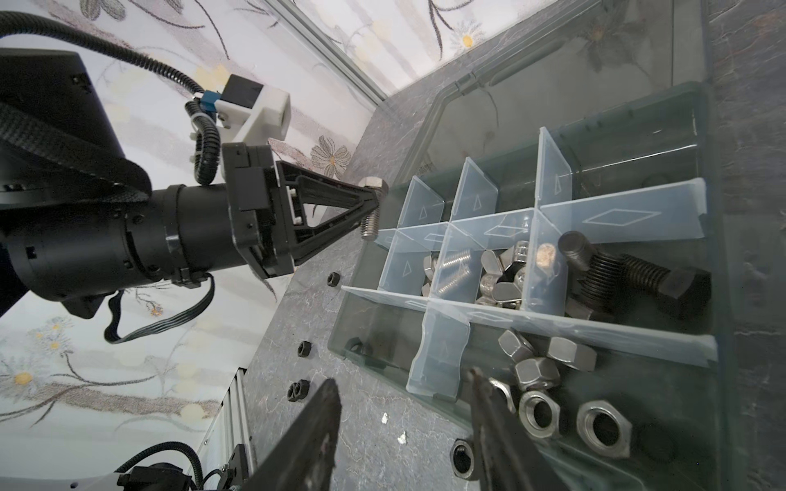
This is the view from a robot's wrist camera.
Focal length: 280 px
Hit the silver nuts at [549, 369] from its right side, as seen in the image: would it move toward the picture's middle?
yes
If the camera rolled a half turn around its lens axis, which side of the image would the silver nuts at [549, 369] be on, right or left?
left
